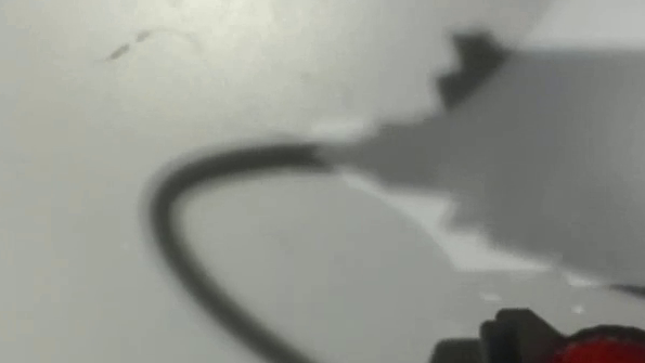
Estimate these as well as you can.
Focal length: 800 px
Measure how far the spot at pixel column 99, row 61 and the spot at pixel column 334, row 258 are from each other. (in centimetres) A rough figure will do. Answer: 6 centimetres
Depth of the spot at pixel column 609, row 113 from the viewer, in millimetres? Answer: 165 millimetres
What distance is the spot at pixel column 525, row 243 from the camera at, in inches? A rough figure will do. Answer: 7 inches
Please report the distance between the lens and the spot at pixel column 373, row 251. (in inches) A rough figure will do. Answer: 7 inches
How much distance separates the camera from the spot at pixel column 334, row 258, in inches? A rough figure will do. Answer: 7 inches
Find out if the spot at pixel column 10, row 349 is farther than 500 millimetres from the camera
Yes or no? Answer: no
